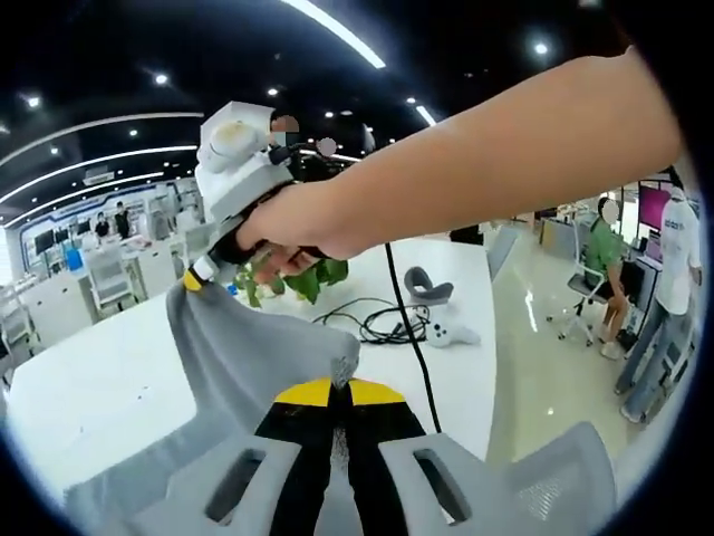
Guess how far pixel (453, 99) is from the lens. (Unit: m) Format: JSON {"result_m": 3.187}
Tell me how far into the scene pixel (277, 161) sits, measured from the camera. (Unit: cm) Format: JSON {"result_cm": 17.5}
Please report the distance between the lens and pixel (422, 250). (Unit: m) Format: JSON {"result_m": 1.348}
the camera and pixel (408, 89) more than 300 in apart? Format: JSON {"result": false}
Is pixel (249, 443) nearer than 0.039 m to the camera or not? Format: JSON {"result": false}
